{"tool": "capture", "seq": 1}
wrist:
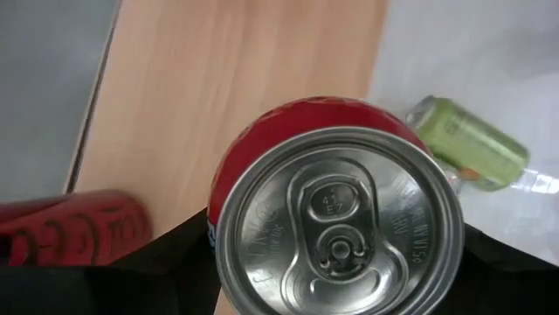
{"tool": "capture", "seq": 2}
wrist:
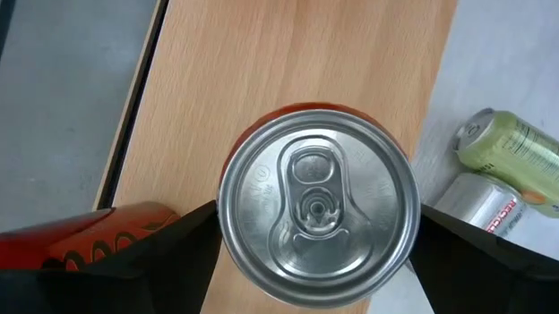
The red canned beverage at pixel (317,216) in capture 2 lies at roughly 8.3 centimeters from the camera.
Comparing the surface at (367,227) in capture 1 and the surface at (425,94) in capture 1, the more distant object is the surface at (425,94) in capture 1.
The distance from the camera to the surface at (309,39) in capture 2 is 19.8 centimeters.
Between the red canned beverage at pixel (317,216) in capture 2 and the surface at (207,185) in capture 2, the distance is 13.3 centimeters.
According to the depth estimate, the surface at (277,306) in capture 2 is 19.5 centimeters from the camera.
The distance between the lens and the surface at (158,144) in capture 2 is 20.4 centimeters.
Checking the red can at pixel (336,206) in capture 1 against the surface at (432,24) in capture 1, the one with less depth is the red can at pixel (336,206) in capture 1.
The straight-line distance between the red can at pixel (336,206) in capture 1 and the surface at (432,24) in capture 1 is 38.0 centimeters.
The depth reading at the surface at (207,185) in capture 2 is 20.1 centimeters.
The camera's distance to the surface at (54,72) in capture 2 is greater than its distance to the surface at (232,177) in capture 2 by 115.0 centimeters.
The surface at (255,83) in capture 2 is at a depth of 20.1 centimeters.
